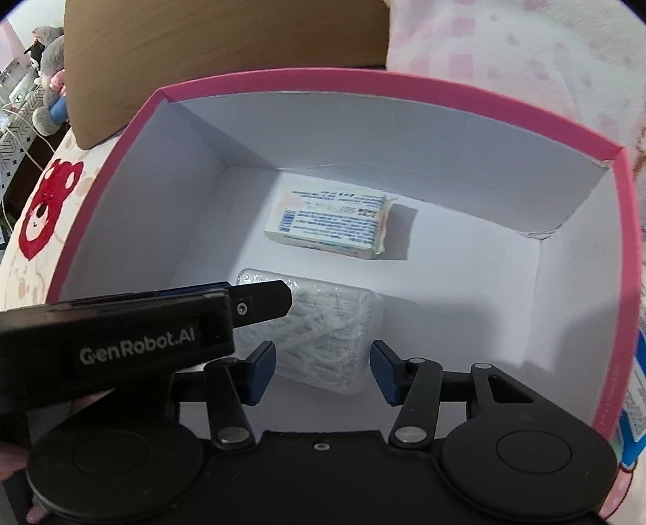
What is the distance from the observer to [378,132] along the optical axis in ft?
0.49

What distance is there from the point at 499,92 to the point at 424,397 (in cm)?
14.8

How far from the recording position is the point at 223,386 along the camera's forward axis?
0.08m

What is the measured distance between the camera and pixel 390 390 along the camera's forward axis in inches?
3.94

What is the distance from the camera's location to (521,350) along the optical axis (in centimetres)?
15.5

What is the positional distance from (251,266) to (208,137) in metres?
0.12

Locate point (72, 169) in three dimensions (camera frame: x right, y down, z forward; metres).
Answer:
(-0.467, -0.216, 0.396)

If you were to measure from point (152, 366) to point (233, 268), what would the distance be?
0.17m

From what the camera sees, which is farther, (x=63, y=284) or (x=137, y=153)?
(x=137, y=153)

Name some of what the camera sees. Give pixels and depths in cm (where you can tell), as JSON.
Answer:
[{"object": "pink box", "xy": [444, 86], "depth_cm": 10.0}, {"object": "white tissue pack", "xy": [331, 225], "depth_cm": 19.2}, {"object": "blue-and-white pack", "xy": [634, 383]}]

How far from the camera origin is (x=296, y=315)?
14.9 centimetres

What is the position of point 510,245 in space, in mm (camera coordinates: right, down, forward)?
(130, -26, 175)

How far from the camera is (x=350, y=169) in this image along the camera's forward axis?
20.1 cm

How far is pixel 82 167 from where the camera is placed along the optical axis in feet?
1.26

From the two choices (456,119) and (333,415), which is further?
(333,415)

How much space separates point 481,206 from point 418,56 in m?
0.10

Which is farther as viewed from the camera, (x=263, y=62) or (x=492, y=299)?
(x=263, y=62)

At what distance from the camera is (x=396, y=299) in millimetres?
189
